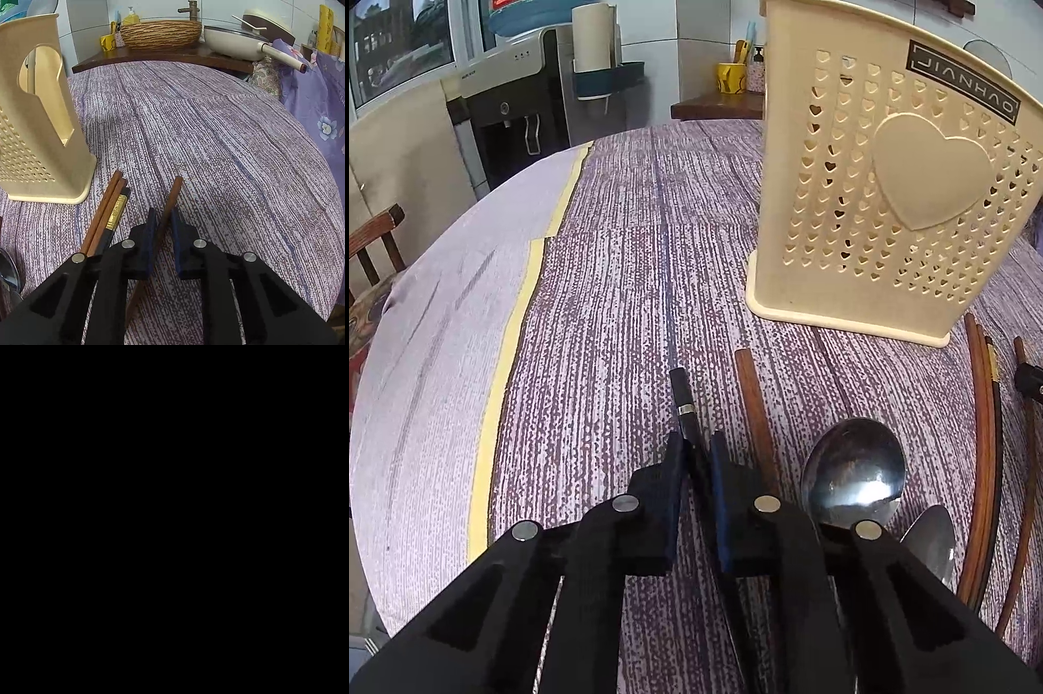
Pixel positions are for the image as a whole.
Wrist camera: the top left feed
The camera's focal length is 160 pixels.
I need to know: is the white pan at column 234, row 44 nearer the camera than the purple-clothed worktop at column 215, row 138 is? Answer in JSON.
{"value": false}
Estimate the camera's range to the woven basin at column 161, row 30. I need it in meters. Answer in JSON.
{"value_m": 0.439}
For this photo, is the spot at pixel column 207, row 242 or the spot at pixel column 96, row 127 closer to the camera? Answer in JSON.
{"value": "spot at pixel column 207, row 242"}
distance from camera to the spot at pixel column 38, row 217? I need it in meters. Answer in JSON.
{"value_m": 0.117}
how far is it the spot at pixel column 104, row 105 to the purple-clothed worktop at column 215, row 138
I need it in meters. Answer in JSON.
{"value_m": 0.181}
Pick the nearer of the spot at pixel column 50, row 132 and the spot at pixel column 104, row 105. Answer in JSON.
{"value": "spot at pixel column 50, row 132"}
